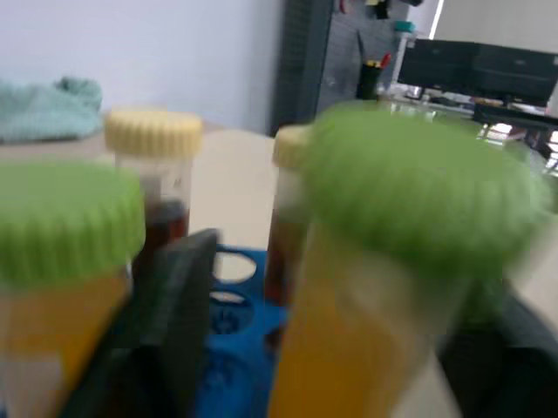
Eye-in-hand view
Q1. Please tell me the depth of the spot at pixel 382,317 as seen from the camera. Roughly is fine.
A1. The spot at pixel 382,317 sits about 7 centimetres away.

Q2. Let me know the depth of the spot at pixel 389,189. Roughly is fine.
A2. Close to 6 centimetres.

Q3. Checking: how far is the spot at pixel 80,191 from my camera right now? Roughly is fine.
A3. The camera is 7 centimetres from the spot at pixel 80,191.

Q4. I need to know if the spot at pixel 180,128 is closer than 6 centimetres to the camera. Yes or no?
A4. no

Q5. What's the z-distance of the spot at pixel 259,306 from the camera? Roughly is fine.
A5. It's 15 centimetres away.

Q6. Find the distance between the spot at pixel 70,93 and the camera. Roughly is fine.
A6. Maybe 51 centimetres.

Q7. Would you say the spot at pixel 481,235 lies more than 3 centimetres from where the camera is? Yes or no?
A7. yes

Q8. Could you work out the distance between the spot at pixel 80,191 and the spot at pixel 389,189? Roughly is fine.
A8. 6 centimetres

